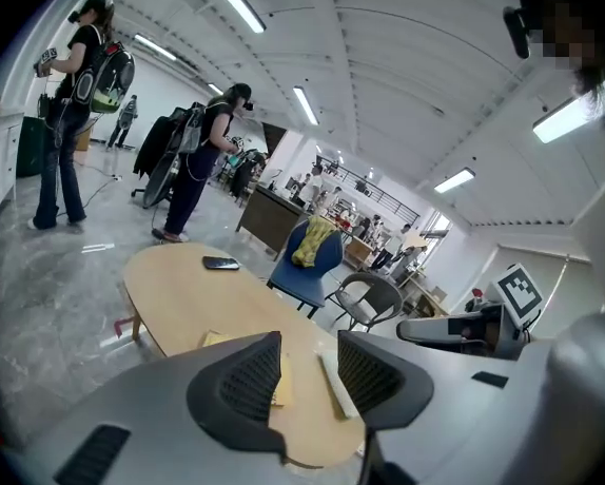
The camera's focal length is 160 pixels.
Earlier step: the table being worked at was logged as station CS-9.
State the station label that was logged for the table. The table was logged as station CS-9.
Need depth of the point near (x=285, y=381) from the camera. Round it. Reply in plain English. Approximately 1 ft.
How far apart are the point near (x=285, y=381) and the surface at (x=286, y=217) in real space, point to point? Round it. Reply in plain English. That's roughly 6 ft.
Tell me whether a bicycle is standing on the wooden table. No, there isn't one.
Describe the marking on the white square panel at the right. A black-and-white blocky square code
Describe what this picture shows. A wide-angle view from a gripper shows a wooden table with a phone on it in a large white workshop-like room, with chairs nearby and people wearing headsets and backpacks.
